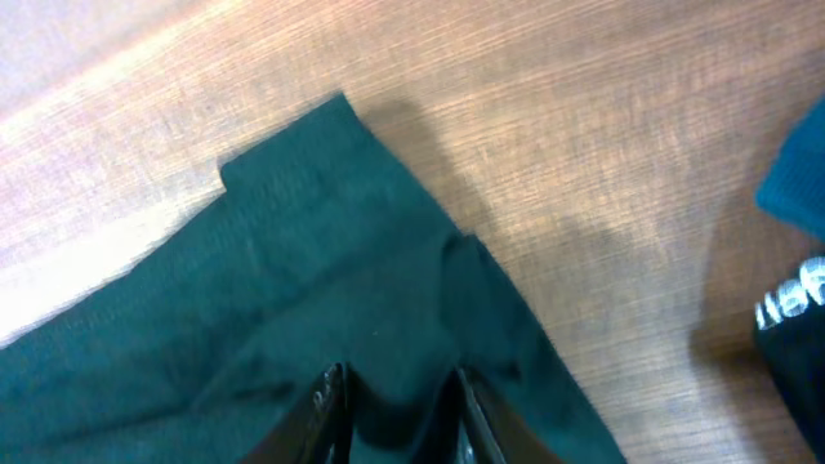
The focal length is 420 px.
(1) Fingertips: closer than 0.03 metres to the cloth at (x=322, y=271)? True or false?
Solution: False
